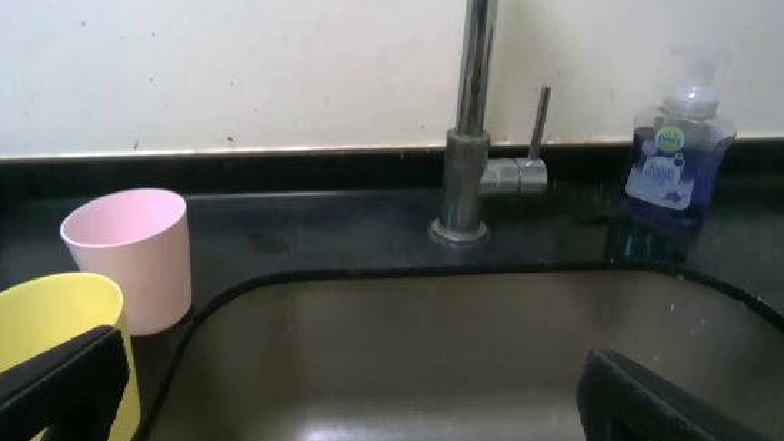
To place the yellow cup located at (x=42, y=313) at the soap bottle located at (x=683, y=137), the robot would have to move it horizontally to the right in the image.
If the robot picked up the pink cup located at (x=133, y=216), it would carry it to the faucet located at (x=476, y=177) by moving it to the right in the frame.
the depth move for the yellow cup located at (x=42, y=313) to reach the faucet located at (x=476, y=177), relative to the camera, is farther
